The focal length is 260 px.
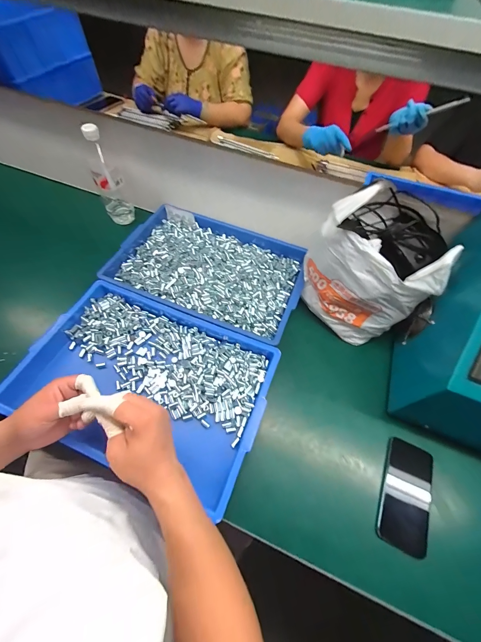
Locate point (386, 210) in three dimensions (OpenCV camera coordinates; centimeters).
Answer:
(27.8, -21.0, 48.9)

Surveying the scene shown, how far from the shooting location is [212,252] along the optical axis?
64.7 cm

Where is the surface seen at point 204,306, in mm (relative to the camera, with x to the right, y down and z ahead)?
(-80, -31, 561)

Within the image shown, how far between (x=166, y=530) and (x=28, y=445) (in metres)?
0.233

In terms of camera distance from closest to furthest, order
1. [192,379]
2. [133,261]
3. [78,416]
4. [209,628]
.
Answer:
[209,628] < [78,416] < [192,379] < [133,261]

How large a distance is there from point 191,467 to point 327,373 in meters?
0.309

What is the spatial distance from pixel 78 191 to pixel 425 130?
4.047 feet

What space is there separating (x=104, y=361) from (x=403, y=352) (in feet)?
1.923

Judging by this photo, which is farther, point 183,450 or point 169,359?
point 169,359

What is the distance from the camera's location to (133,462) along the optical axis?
0.296 meters

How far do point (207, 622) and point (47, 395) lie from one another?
0.327 m

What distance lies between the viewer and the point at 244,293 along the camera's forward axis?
0.578 metres

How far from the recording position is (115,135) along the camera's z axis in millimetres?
558

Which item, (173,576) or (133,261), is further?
(133,261)

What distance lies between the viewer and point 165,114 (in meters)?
0.938

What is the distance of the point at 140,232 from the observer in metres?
0.638

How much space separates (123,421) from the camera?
30.0 cm

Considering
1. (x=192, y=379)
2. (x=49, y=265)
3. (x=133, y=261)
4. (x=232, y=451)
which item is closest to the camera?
(x=232, y=451)

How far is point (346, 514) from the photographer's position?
45.7cm

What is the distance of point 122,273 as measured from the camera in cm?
59.2

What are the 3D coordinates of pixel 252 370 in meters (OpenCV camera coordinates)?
(0.023, 0.095, 0.501)

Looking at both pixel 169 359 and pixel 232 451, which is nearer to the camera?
pixel 232 451

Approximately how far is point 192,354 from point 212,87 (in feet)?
3.567
